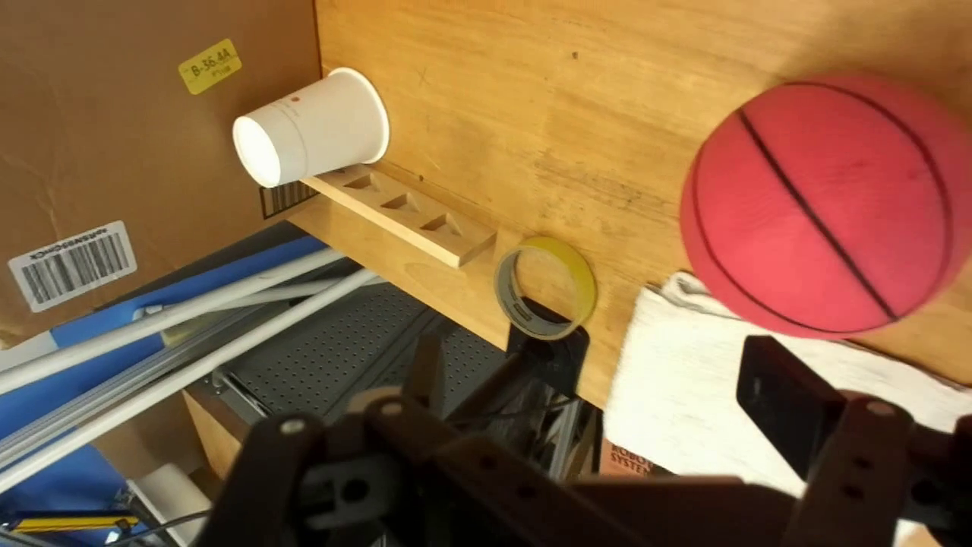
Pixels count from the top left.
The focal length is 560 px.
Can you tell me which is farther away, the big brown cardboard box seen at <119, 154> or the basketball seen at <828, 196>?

the big brown cardboard box

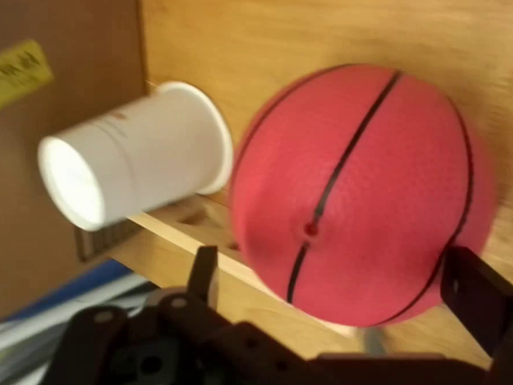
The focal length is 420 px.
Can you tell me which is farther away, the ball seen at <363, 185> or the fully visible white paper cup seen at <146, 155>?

the fully visible white paper cup

